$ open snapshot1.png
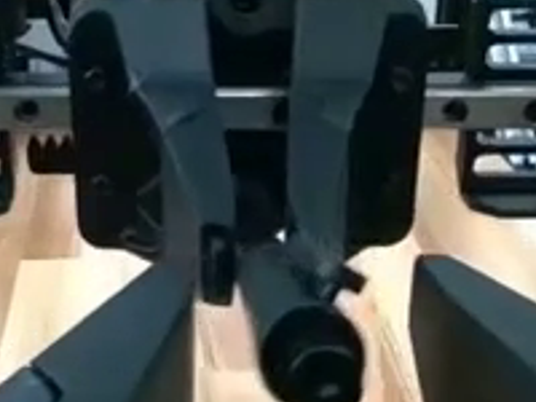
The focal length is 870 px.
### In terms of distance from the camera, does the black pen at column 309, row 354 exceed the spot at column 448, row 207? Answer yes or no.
No

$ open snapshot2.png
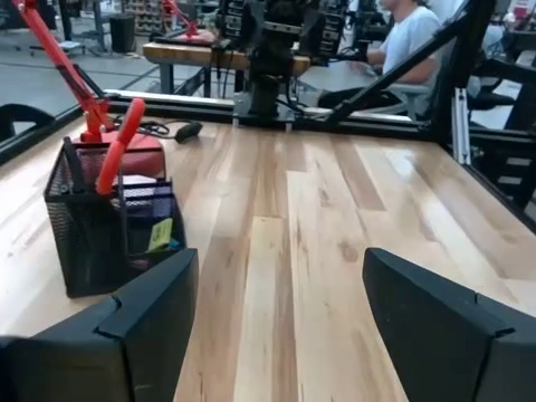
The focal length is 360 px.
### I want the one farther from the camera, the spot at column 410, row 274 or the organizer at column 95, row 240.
The organizer at column 95, row 240

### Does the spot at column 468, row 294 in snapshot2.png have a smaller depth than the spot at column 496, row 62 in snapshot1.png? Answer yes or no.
Yes

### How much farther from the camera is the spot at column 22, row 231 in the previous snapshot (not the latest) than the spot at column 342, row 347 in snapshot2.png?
8 inches

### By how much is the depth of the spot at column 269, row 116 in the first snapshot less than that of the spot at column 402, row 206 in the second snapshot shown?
12 inches

